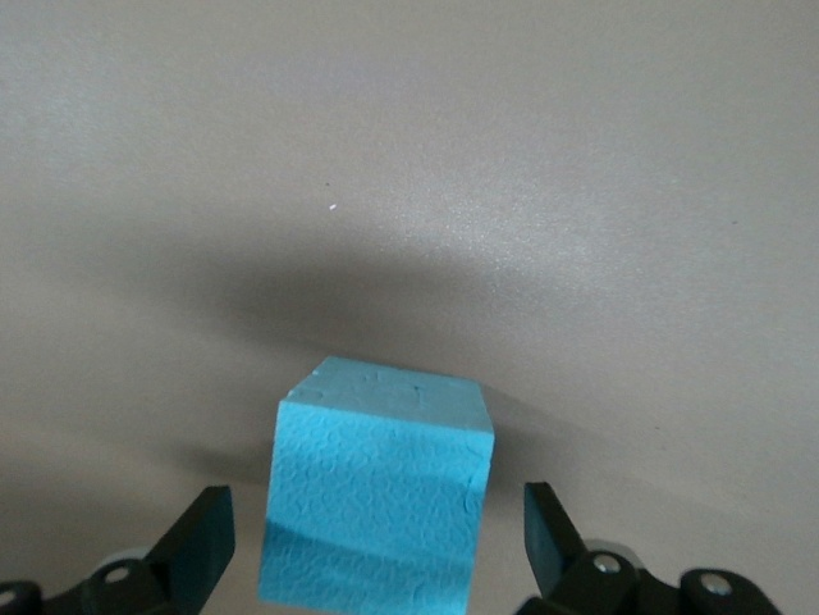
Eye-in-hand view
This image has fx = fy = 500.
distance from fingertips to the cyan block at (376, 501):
4 cm
